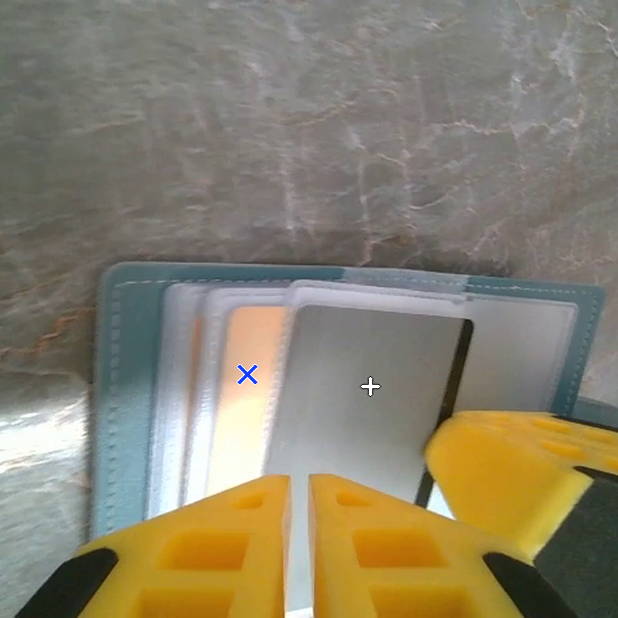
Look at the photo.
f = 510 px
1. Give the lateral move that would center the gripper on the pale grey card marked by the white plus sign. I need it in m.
For the pale grey card marked by the white plus sign: 0.019 metres right.
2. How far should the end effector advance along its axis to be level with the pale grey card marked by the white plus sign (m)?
0.045 metres in the pointing direction.
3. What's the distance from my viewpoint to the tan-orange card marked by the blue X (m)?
Approximately 0.118 metres.
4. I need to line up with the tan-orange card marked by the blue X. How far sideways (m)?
Approximately 0.012 metres left.
